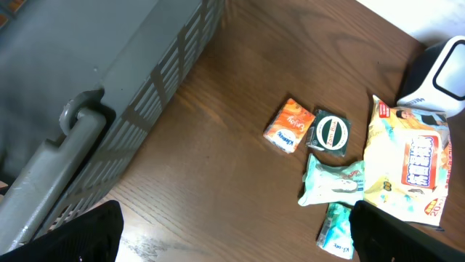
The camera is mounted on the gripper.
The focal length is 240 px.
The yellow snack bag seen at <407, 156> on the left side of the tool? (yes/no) no
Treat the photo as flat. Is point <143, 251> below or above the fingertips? below
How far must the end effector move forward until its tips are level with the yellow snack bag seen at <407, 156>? ~25.0 centimetres
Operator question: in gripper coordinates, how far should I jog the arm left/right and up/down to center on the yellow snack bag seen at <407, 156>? 28.0 centimetres right, 13.0 centimetres down
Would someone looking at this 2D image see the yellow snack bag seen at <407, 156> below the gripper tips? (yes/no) no
